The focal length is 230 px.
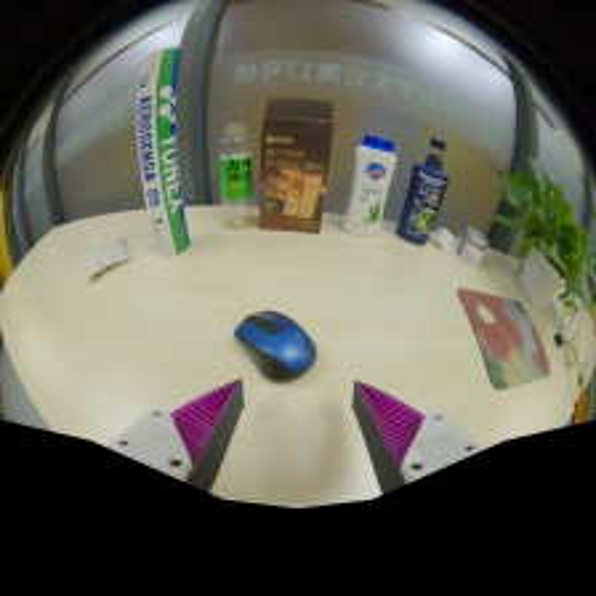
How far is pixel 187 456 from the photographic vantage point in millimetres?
66

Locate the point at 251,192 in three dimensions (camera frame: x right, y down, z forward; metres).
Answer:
(-0.089, -0.199, 0.407)

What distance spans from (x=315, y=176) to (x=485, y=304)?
392 mm

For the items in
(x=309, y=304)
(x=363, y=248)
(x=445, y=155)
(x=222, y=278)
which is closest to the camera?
(x=309, y=304)

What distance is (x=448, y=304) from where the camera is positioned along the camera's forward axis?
0.325m

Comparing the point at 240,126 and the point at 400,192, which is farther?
the point at 400,192

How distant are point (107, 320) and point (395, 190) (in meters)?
0.701

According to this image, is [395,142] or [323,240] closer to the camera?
[323,240]

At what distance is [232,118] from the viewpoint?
17.54 inches

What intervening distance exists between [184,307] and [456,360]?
1.214 ft

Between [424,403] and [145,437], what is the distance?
0.254 m

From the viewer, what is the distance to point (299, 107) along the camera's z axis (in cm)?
27.7

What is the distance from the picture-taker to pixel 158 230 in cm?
32.7

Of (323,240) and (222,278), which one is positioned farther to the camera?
(323,240)

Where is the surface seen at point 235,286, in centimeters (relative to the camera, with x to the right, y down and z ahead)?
(-8.9, -1.6, 32.2)

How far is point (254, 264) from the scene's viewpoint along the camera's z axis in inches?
14.17

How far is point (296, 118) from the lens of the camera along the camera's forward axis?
0.288 m

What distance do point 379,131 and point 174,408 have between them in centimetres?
66.8

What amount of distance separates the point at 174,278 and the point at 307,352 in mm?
245

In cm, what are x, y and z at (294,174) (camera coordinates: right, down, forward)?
(-0.7, -21.0, 35.9)

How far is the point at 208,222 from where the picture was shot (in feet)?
1.513

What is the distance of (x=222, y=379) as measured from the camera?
0.221 meters

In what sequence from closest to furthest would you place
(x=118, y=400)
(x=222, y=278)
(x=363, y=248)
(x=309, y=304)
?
(x=118, y=400)
(x=309, y=304)
(x=222, y=278)
(x=363, y=248)
